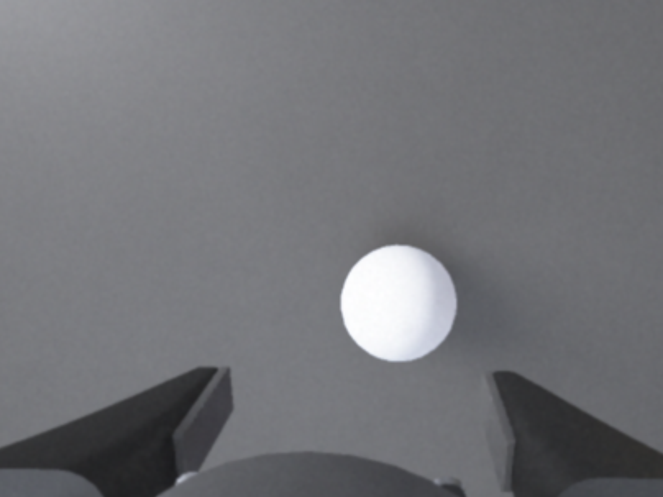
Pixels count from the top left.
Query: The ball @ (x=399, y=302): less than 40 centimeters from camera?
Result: Yep.
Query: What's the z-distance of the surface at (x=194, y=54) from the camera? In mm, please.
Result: 226 millimeters.
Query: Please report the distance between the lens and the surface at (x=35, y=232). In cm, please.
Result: 27.0 centimeters.
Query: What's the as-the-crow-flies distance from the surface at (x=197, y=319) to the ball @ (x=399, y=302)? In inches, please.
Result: 5.1 inches.
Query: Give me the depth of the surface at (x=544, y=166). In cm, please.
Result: 21.3 centimeters.
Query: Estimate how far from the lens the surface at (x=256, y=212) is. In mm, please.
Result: 246 millimeters.
